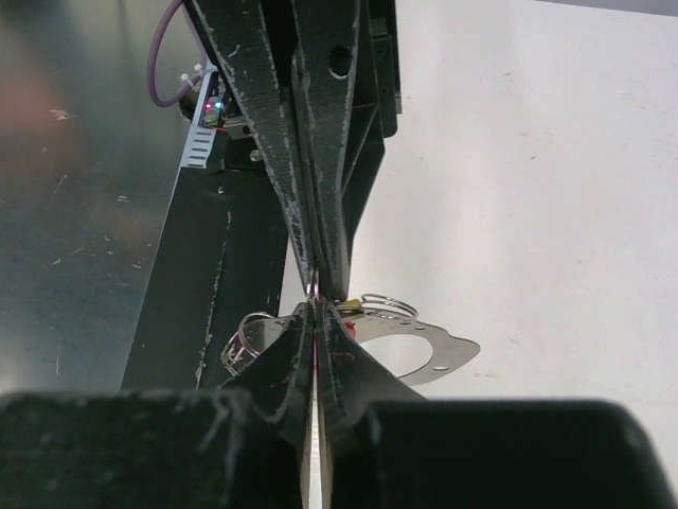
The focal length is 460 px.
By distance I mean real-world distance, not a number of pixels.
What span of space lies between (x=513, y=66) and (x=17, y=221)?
2.053 feet

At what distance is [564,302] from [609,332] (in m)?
0.050

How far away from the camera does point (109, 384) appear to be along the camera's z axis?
0.393m

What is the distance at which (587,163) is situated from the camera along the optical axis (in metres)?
0.558

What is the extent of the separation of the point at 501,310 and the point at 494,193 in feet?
0.458

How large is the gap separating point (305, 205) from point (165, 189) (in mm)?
363

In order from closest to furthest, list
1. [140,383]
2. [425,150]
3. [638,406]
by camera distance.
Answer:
[140,383], [638,406], [425,150]

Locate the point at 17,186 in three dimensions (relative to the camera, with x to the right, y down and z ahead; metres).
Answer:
(-0.342, -0.073, 0.468)

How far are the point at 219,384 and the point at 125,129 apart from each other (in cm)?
31.5

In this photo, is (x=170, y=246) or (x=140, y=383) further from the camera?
(x=170, y=246)

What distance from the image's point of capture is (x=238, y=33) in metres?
0.148

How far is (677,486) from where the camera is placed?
15.99 inches

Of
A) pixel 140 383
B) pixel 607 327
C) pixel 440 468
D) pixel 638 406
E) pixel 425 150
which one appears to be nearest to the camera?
pixel 440 468

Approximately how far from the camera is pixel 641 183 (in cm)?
55.3

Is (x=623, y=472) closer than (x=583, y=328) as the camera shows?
Yes

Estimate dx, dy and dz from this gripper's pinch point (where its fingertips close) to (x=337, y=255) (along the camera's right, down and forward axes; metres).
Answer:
(0.007, -0.019, 0.027)

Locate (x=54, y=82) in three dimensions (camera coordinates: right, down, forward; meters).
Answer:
(-0.343, -0.207, 0.533)

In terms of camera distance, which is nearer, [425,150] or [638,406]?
[638,406]

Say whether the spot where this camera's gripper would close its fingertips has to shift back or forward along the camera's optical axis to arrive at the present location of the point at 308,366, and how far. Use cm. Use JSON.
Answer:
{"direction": "back", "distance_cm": 5.5}

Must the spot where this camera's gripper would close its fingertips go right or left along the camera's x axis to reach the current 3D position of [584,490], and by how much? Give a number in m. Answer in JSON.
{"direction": "right", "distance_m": 0.024}

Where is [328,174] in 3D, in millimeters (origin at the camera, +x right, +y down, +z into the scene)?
(-4, -29, 167)

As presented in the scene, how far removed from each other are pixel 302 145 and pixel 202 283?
0.307 meters

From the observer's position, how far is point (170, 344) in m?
0.412

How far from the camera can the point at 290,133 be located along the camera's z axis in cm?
16.3

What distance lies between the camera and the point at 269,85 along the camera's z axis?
6.16 inches

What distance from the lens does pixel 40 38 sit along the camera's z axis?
0.561 m

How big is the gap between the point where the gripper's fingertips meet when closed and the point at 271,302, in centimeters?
29.7
